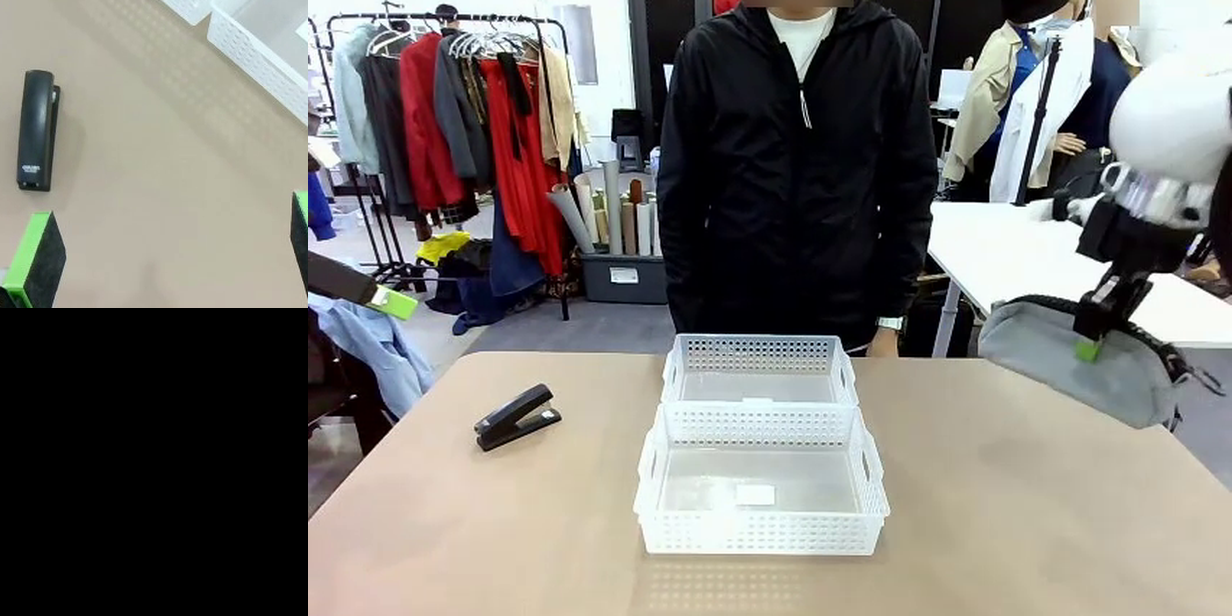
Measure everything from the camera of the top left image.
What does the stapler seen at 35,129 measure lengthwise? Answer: 0.117 m.
